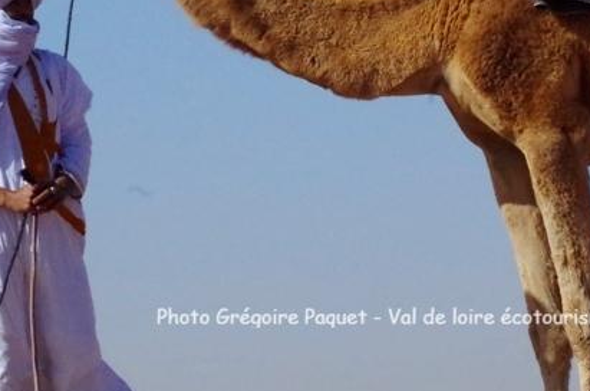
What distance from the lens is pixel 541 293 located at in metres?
9.67

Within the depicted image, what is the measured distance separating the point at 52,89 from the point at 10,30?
36cm

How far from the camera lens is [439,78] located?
31.9 ft

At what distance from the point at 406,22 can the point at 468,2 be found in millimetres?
326

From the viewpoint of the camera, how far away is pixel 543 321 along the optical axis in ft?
31.6

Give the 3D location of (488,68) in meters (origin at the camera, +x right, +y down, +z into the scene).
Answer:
(0.90, -0.59, 9.35)

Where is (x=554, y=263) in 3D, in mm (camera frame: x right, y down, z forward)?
(1204, 317, 9352)

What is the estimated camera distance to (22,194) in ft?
28.3

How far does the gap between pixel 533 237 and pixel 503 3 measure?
3.82 feet

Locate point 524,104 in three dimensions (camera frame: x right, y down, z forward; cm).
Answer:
(106, -42, 933)

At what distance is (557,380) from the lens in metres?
9.58

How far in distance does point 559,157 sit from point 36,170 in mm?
2368

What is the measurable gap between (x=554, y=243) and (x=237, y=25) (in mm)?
1900

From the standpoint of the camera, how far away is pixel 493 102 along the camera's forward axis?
9363mm

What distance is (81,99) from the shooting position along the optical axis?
29.9 ft

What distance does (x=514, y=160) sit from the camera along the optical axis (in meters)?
9.93

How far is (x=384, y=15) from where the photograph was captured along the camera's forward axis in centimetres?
977

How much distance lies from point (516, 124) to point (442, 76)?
0.54 meters
